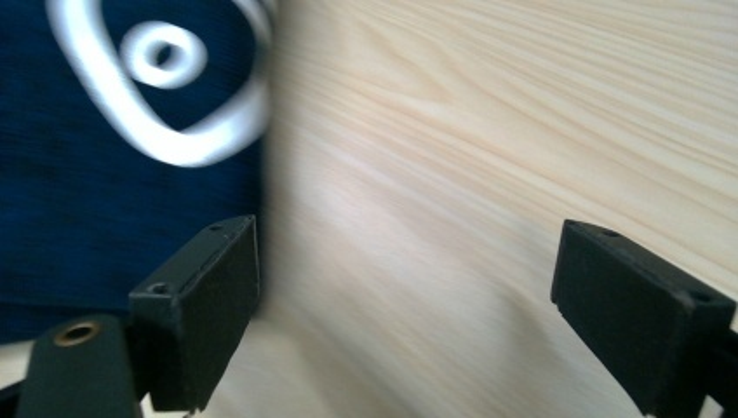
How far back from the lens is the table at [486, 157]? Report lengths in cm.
The depth is 14.5 cm.
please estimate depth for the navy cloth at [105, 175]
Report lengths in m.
Looks like 0.131 m.
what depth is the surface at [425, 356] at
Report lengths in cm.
Close to 11.1 cm.
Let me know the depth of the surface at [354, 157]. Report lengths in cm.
About 14.7 cm.
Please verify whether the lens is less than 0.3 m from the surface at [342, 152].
yes
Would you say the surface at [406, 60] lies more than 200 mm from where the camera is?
no
